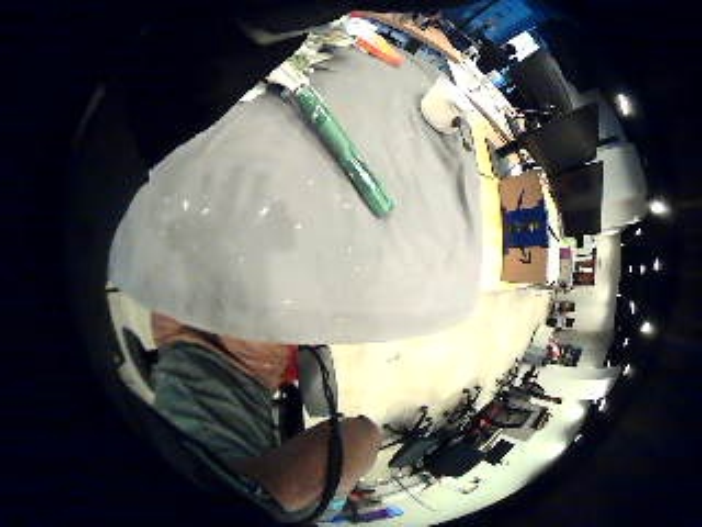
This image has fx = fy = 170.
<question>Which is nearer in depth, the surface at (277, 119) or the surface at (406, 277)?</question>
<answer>The surface at (277, 119).</answer>
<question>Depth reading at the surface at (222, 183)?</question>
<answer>Approx. 0.190 m.</answer>
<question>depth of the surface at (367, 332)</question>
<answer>Approx. 0.272 m.</answer>
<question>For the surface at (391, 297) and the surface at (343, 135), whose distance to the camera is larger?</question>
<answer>The surface at (391, 297).</answer>
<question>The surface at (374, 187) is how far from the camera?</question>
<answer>Approx. 0.265 m.</answer>
